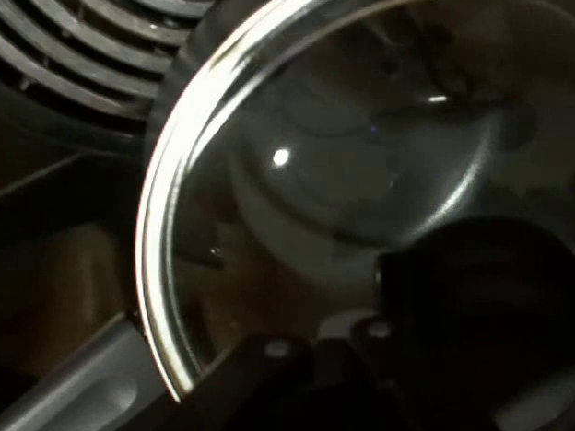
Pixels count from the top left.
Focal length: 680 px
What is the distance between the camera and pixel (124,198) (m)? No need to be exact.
The estimated depth of pixel (124,198) from the camera is 0.32m.
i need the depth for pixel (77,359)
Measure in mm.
The distance from the camera to pixel (77,359) is 256mm.
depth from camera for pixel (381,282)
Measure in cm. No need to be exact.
Looking through the camera, pixel (381,282) is about 15cm away.
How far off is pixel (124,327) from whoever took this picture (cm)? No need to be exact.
From the lens, pixel (124,327) is about 26cm away.
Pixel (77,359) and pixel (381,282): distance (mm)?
From pixel (77,359) to pixel (381,282) it is 147mm.
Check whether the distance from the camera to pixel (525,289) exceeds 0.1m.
yep
